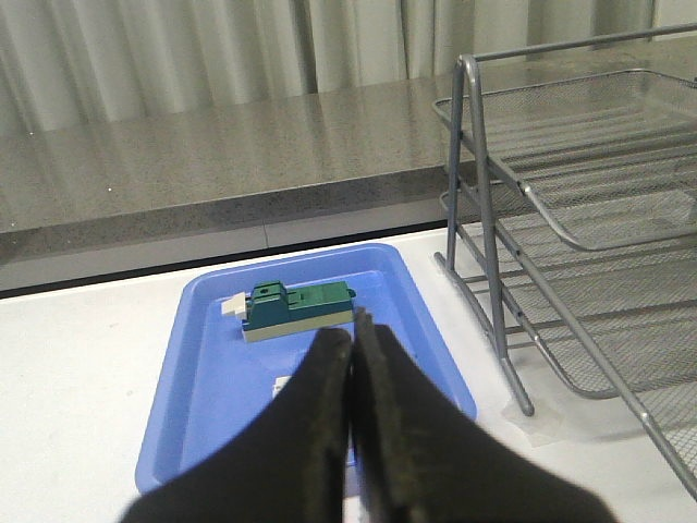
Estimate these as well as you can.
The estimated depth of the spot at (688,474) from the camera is 266 mm.
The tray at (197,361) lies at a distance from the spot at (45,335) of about 228 mm.
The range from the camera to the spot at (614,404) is 443 mm.
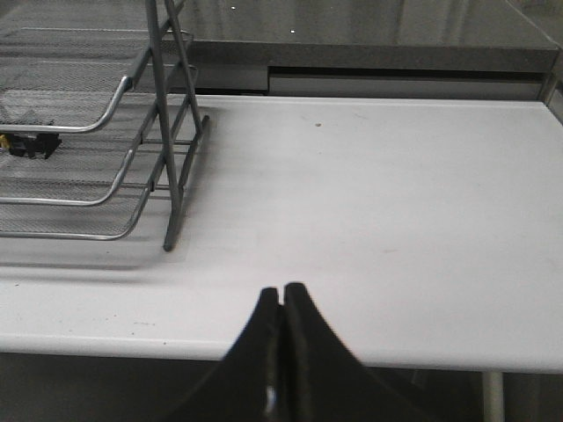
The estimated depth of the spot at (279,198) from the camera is 548 mm.
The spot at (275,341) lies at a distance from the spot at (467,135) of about 650 mm.
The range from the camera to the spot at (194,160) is 608 mm.
